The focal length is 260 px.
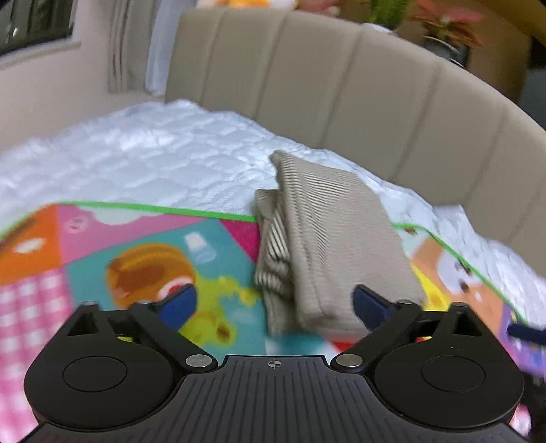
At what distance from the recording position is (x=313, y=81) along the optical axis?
1.655 feet

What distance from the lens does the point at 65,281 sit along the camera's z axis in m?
0.178

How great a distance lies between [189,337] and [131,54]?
4.800 feet

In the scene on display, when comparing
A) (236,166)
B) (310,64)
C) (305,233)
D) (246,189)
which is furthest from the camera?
(310,64)

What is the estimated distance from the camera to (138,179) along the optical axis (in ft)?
1.094

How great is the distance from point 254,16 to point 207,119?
0.299 metres

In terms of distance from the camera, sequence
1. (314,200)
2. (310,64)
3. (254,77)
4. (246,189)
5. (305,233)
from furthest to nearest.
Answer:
(254,77) > (310,64) > (246,189) > (314,200) > (305,233)

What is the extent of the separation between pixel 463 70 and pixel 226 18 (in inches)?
23.21

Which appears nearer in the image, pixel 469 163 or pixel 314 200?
pixel 314 200

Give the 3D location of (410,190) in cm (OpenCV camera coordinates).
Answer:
(30.0, -7.7, 51.1)

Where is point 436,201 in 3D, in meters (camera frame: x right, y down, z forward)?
(0.363, -0.054, 0.498)

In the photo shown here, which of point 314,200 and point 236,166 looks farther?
point 236,166

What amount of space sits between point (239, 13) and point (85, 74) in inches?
39.76

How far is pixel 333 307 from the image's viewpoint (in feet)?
0.589

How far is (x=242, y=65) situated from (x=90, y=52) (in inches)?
41.07

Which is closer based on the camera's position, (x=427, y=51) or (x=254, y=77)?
(x=427, y=51)

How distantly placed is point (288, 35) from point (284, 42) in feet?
0.066

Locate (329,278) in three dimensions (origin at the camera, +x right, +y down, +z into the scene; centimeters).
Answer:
(4.2, 4.2, 19.5)

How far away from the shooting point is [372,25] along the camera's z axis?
0.591 m

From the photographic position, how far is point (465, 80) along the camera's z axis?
0.362m

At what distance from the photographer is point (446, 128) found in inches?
16.71

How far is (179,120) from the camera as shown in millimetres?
529

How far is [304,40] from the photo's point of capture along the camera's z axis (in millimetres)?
466
